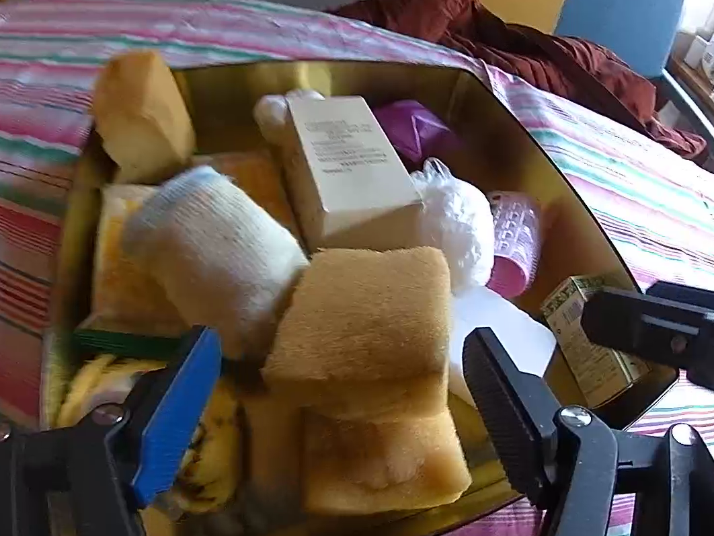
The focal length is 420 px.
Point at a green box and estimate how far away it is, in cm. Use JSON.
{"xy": [591, 341], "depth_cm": 18.1}
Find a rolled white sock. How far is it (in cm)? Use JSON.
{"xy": [215, 247], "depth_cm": 14.8}
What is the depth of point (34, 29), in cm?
38.2
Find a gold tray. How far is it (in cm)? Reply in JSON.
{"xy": [518, 133], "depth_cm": 26.9}
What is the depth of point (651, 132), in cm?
54.4
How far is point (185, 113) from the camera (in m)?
0.25
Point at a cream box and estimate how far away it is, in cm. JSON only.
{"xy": [349, 167], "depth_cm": 20.4}
